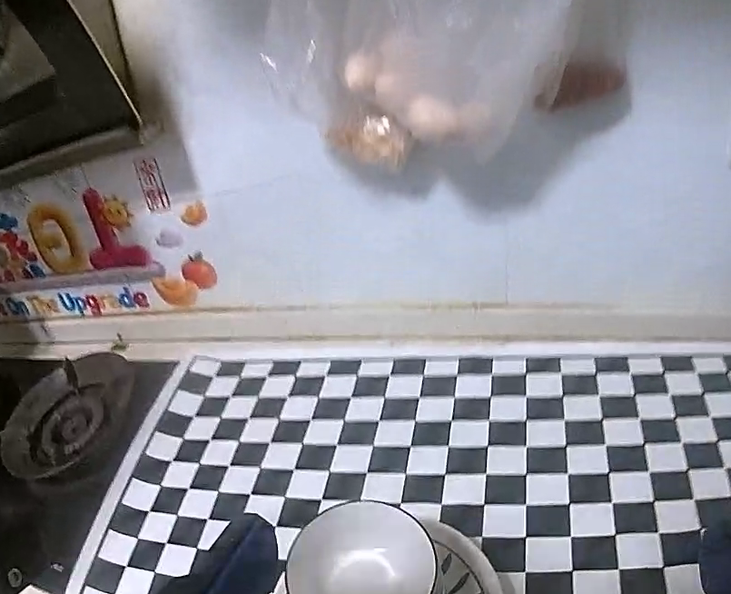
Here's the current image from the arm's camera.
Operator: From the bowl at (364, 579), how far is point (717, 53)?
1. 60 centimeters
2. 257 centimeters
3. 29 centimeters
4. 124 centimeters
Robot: 1
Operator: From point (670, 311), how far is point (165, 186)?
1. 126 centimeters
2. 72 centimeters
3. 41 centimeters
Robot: 2
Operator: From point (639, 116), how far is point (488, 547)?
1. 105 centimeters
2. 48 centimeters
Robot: 2
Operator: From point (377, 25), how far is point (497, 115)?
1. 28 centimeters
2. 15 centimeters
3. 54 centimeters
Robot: 2
